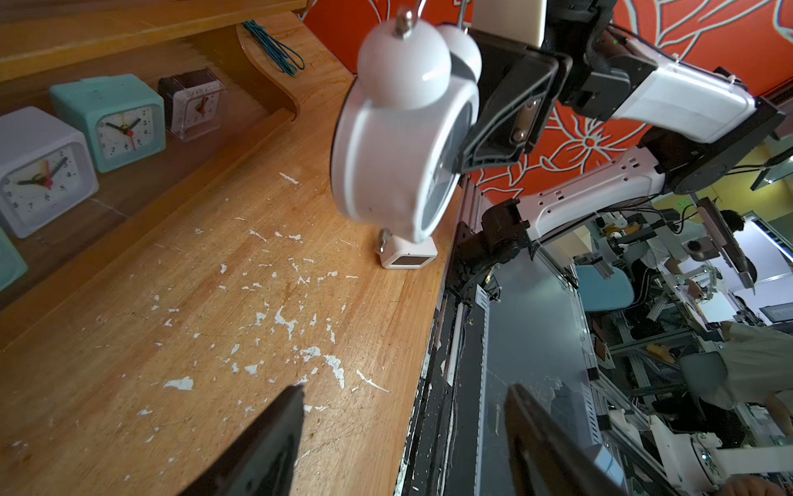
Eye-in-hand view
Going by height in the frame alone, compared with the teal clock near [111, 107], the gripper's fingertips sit lower.
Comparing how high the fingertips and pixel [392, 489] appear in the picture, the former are higher.
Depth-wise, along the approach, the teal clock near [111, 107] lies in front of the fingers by 0.174 m.
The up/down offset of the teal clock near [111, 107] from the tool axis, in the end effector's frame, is 0.077 m up.
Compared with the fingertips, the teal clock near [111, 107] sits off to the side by 0.225 m to the left.
